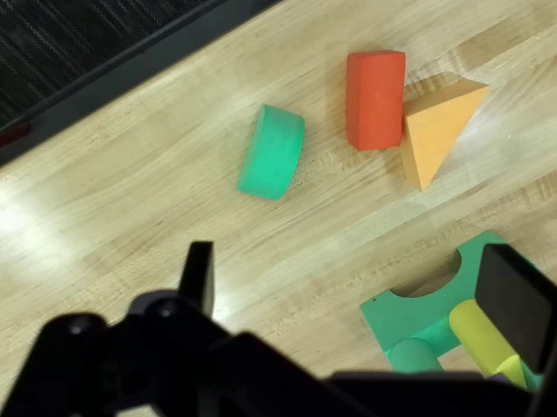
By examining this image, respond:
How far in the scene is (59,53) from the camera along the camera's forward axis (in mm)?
1288

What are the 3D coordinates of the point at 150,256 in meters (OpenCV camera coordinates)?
(-0.121, 0.045, 0.452)

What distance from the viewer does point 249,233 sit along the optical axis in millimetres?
459

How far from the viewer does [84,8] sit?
125.2 cm

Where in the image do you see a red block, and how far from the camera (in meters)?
(376, 100), 0.387 meters

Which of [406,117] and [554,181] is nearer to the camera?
[406,117]

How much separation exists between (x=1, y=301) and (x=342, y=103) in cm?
36.5

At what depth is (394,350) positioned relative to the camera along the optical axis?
0.44 meters

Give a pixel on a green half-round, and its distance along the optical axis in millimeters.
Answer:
(271, 152), 393 millimeters

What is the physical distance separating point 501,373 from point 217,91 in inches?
12.21

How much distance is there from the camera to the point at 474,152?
463 millimetres

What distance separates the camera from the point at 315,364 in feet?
1.75

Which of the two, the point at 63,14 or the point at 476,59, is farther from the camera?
the point at 63,14

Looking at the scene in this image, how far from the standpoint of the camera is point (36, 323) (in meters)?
0.46

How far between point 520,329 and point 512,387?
1.96 inches

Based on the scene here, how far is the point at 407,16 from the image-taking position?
408 mm

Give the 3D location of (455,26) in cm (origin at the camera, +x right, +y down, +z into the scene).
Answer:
(15.0, -15.5, 41.8)

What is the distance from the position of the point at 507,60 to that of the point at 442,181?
120 millimetres

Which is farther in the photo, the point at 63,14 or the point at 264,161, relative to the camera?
the point at 63,14

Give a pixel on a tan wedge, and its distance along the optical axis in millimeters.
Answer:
(440, 128), 406 millimeters
